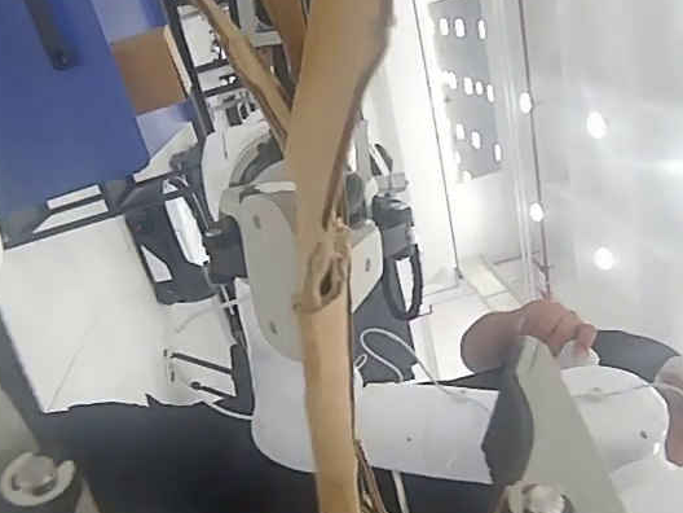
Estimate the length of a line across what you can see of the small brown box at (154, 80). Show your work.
True span ≈ 9.0 cm
Edges: (138, 34), (163, 106)
Span in pixels = √((163 - 138)² + (106 - 34)²) = 76 px
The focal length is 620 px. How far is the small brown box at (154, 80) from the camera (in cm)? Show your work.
Distance from the camera = focal length × true span / span in pixels = 620 × 9.0 / 76 = 73.4 cm
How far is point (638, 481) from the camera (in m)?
0.452
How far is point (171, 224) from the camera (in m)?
3.444
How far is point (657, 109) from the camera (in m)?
5.518
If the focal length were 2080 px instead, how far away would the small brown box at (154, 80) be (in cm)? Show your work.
Distance from the camera = focal length × true span / span in pixels = 2080 × 9.0 / 76 = 246.3 cm
